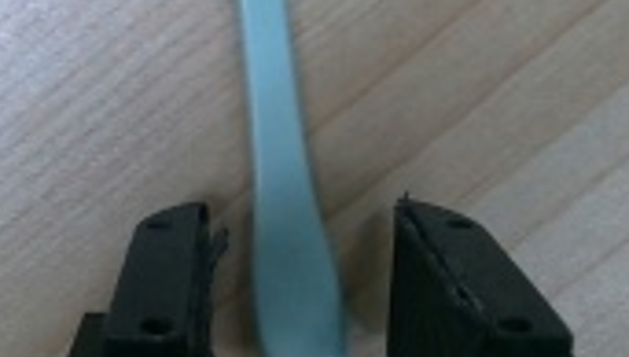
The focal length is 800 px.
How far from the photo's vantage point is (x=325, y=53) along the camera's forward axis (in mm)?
108

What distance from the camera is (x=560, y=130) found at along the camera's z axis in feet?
0.371

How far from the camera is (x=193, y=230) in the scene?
86 mm

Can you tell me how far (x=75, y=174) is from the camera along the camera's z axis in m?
0.107

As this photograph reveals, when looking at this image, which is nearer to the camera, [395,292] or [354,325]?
[395,292]

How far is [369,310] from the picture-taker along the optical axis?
0.115 metres

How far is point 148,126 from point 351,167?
0.028 m

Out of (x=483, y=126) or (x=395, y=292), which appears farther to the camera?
(x=483, y=126)

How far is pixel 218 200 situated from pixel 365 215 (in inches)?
0.80

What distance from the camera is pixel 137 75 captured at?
10.5 centimetres

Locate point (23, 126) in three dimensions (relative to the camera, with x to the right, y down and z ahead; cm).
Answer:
(-3.9, -0.7, 10.5)

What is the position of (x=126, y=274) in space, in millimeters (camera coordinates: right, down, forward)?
(-19, 10, 78)

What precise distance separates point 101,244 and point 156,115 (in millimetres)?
20

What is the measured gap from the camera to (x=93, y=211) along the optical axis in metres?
0.108

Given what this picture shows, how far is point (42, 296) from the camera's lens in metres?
0.109

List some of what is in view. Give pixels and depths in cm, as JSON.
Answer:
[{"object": "pale green toothbrush", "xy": [281, 115], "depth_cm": 10.5}]
